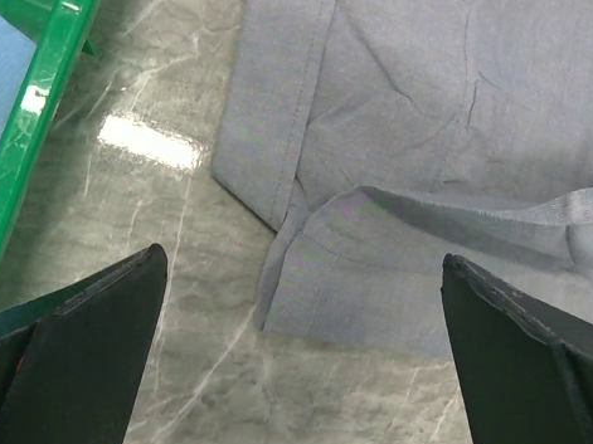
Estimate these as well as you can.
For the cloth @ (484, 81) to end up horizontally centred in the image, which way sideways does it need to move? Left.
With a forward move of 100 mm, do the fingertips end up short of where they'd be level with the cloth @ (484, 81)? Yes.
